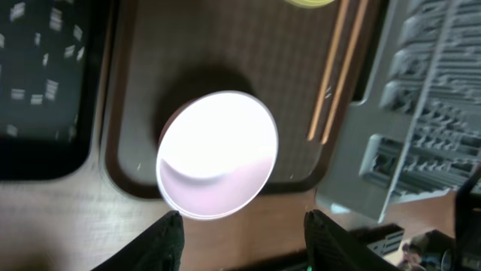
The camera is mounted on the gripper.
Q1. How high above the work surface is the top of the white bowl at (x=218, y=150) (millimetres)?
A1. 46 millimeters.

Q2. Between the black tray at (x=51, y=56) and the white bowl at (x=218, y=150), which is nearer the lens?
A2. The black tray.

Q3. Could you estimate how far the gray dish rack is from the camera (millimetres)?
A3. 307 millimeters.

